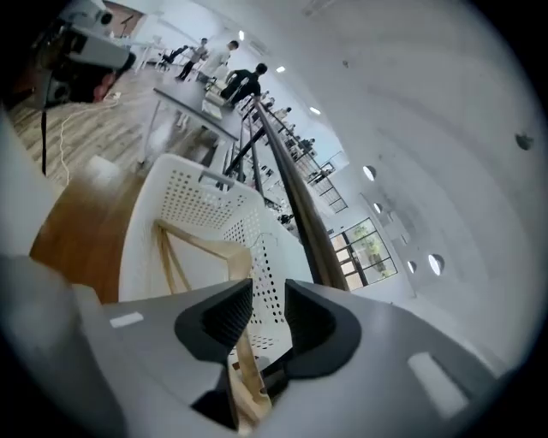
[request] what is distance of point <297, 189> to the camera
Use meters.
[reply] Roughly 0.472m
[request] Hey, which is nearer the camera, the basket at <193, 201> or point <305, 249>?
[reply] The basket at <193, 201>
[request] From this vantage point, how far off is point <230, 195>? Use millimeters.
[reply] Roughly 329mm
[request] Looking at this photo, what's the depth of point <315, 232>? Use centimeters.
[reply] Roughly 36.6cm
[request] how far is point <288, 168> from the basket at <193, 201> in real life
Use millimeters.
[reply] Roughly 411mm
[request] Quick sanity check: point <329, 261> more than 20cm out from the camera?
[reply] Yes
